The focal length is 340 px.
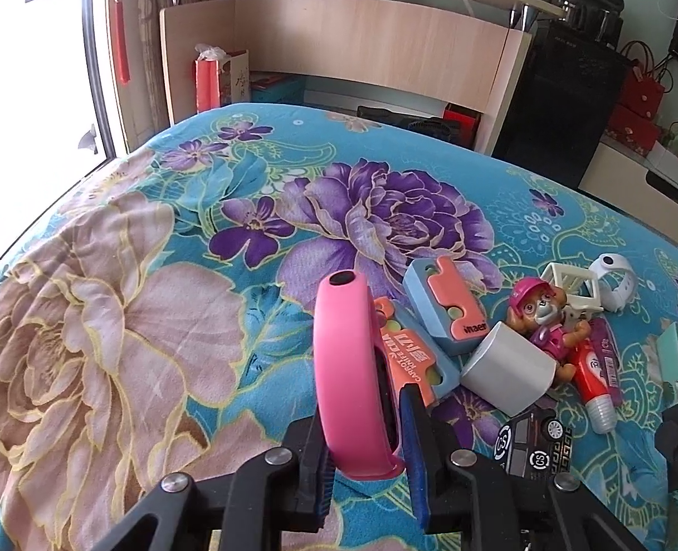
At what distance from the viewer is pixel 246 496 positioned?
0.06 meters

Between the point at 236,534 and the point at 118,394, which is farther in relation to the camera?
the point at 118,394

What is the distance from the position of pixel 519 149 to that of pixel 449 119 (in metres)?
0.34

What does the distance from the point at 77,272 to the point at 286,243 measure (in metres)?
0.17

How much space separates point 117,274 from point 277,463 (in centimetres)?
21.5

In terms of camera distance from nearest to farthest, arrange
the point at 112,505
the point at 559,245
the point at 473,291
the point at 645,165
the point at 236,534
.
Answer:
the point at 236,534 → the point at 112,505 → the point at 473,291 → the point at 559,245 → the point at 645,165

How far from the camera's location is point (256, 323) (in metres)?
0.20

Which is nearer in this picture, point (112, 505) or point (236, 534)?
point (236, 534)

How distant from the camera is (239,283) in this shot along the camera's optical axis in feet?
0.75

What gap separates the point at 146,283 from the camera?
8.45 inches

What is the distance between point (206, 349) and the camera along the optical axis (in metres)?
0.19

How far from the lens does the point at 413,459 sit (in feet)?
0.25

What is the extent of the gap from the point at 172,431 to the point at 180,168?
10.33 inches

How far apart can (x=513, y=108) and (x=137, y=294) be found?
1.29 metres

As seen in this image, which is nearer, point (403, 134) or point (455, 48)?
point (403, 134)

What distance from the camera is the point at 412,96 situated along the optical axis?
55.43 inches

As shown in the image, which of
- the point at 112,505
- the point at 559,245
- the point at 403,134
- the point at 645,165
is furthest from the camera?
the point at 645,165

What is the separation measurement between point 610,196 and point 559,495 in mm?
1496

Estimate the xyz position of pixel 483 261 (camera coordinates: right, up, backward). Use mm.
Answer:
(118, 13, -263)

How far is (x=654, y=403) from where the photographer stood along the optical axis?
0.17m

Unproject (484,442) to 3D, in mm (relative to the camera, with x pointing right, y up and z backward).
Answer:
(79, -91, -159)

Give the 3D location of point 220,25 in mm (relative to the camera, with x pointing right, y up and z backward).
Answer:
(-547, 1113, -1156)

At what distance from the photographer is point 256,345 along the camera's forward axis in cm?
19.3
